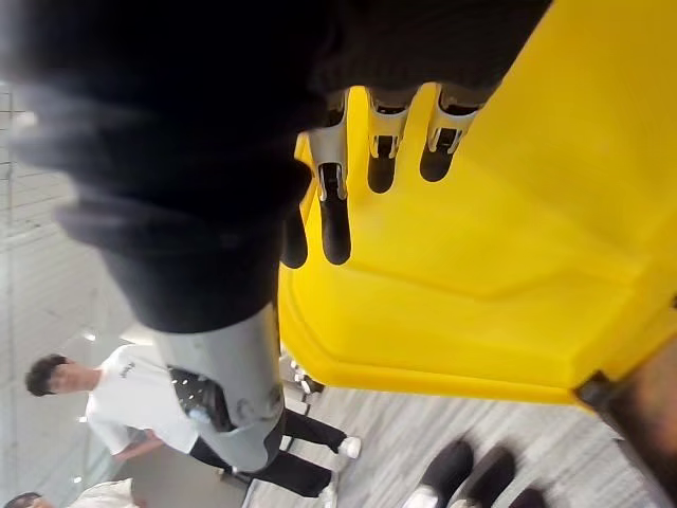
### Looking at this photo, what's the depth of point column 575, row 478 (centimeters)? A rough figure will do.
Roughly 61 cm.

### I need to know which of point column 427, row 151 and point column 572, row 457 is farther from the camera.
Point column 572, row 457.

### How much greater is the camera distance to point column 382, row 449 than to point column 590, row 140 (centimeters)? A rough figure will do.
Roughly 120 cm.

### If I drew a straight line from point column 590, row 140 to point column 427, row 151, how long would it be (centimeters)? A rough figure will do.
Roughly 17 cm.

### Work out how far point column 67, row 75 is from the camera's viewpoint. [centimeters] A rough figure will do.
Roughly 4 cm.

### I want to know how far point column 603, row 363 is from the camera. [centimeters] A rough figure will do.
Roughly 27 cm.

### How far is point column 603, row 363 away from point column 382, row 449 (centimeters)? A rough figure will do.
Roughly 137 cm.

